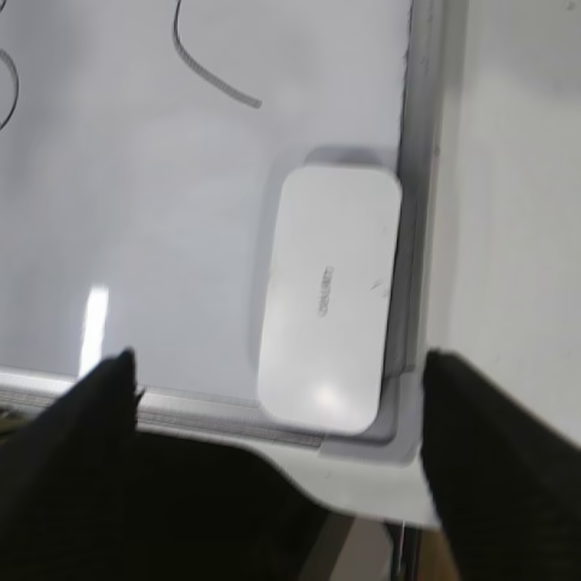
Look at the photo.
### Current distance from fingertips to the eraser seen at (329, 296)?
approx. 7.0in

